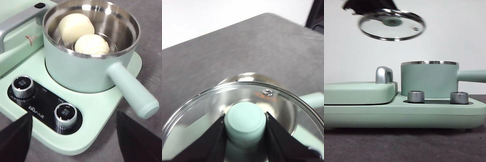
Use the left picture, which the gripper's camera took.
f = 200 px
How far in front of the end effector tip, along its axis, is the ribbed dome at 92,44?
20.0 centimeters
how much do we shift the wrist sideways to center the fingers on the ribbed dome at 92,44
2.8 centimeters right
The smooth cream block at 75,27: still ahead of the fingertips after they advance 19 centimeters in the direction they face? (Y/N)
Y
